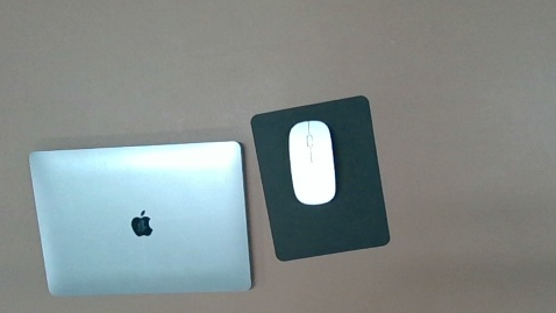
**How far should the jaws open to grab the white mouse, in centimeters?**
5.8

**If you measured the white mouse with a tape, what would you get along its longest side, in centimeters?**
11.2

